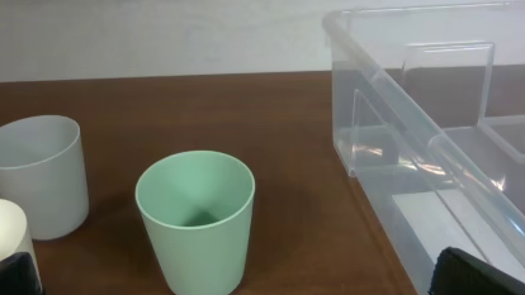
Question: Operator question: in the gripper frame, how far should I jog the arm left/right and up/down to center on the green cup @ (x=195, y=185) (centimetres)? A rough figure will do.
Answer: left 3 / down 10

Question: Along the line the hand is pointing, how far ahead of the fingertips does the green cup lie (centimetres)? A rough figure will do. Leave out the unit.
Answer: 18

